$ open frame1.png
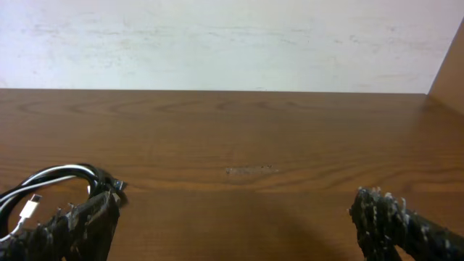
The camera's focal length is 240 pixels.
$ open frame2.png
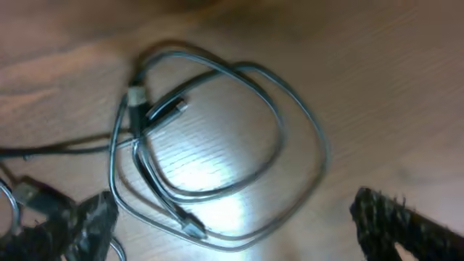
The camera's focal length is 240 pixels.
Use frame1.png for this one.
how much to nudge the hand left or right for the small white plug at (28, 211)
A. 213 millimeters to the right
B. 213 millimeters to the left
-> B
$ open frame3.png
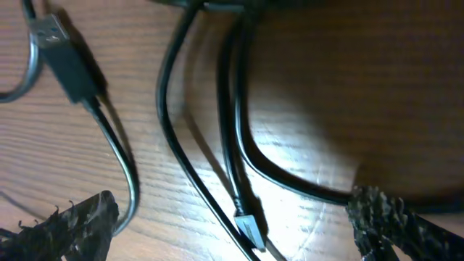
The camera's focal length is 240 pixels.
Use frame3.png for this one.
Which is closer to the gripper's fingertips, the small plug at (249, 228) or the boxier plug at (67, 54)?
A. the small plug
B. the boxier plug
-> A
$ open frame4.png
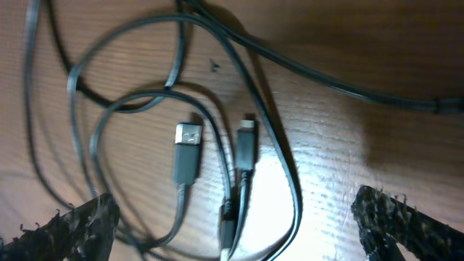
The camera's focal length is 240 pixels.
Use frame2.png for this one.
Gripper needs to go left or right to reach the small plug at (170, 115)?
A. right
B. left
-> B
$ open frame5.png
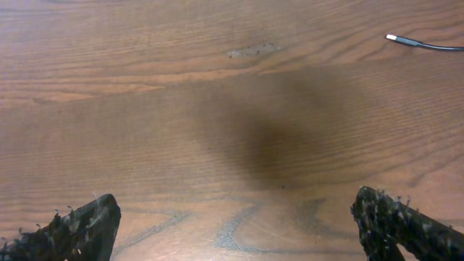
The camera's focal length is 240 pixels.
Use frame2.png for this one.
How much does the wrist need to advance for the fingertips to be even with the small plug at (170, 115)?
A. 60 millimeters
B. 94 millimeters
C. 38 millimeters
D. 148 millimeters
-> B
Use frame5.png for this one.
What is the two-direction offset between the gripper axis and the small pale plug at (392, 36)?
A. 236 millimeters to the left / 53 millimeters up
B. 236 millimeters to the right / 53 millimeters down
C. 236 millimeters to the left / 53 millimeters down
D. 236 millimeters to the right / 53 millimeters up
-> D
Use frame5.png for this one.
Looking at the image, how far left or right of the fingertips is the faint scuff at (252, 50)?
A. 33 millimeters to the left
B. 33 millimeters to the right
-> B
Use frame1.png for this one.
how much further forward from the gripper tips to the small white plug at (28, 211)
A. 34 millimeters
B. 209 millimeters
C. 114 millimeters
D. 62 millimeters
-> C
